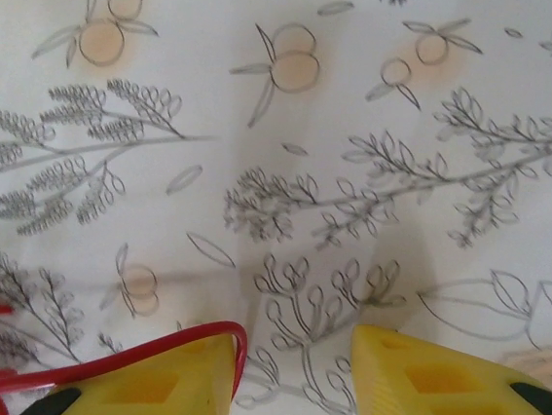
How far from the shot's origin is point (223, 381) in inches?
3.16

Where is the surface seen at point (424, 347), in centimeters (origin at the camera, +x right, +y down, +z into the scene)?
(3.0, 2.8, 7.6)

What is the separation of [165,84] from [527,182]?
0.086 metres

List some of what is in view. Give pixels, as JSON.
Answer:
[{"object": "red cable", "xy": [160, 341]}]

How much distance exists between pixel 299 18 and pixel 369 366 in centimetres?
7.7

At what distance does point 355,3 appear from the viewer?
0.269 ft

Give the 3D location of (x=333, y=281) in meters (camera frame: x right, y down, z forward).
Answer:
(0.014, 0.018, 0.092)

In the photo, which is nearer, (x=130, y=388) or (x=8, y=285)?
(x=130, y=388)

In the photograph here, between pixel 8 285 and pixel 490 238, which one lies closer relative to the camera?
pixel 490 238

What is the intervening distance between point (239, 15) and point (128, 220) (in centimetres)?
5.7

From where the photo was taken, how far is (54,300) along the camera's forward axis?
0.345 feet

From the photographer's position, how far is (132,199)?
97 mm

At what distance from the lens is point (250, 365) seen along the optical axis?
0.099 meters

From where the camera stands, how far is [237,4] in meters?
0.086

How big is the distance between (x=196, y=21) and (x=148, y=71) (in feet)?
0.054

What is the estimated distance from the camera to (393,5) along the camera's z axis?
0.081 m

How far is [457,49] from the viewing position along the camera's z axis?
8.0cm
